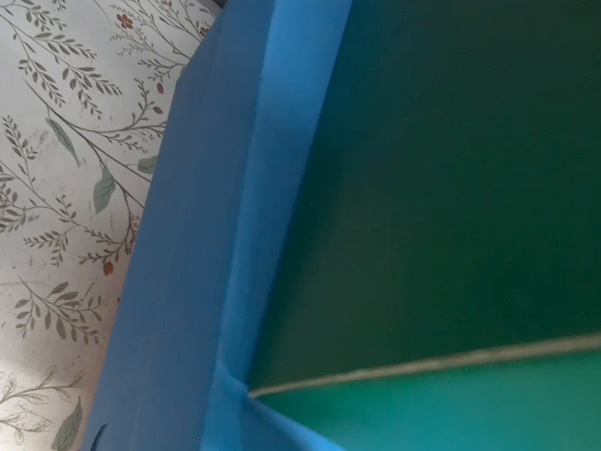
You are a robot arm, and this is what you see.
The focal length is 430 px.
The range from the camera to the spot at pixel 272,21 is 138 millimeters.
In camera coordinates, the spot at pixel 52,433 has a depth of 244 millimeters.
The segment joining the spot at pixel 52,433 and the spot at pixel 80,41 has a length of 302 millimeters.
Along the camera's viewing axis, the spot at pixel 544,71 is 73 millimeters out.
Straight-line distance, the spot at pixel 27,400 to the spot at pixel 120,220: 144 millimeters.
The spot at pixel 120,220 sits 330 millimeters from the camera.
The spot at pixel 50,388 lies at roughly 253 millimeters from the camera.
